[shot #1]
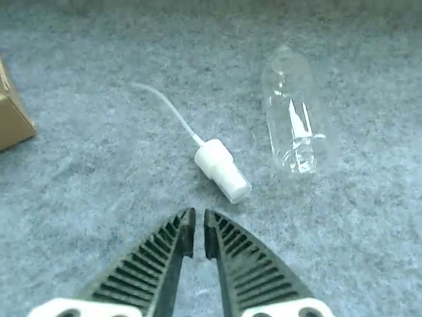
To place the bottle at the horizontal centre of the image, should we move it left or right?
left
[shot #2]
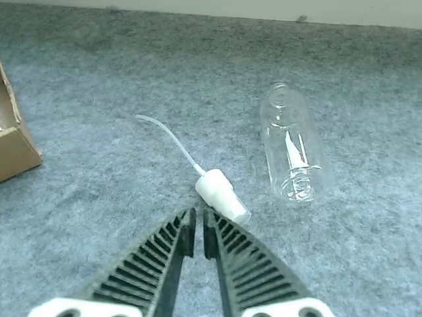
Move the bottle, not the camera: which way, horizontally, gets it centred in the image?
left
